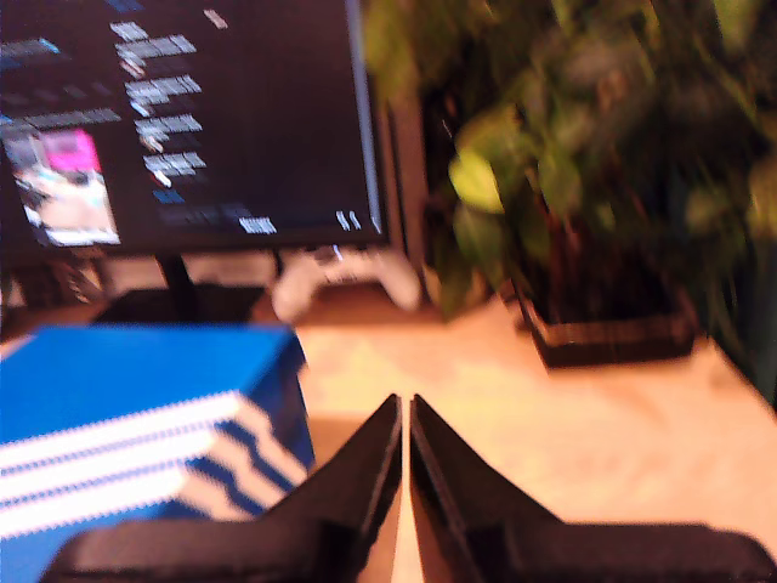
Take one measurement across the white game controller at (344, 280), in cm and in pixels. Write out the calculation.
Physical size ≈ 15.4 cm
Edge pixels: (274, 287), (416, 274)
Size in pixels = √((416 − 274)² + (287 − 274)²) = 143 px
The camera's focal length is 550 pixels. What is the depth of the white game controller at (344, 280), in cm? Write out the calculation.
Depth = focal length × physical size / size in pixels = 550 × 15.4 / 143 = 59.2 cm
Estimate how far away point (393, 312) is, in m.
0.58
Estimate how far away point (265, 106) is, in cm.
42.6
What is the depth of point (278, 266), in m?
0.65
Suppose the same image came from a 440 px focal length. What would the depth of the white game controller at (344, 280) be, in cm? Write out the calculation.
Depth = focal length × physical size / size in pixels = 440 × 15.4 / 143 = 47.4 cm
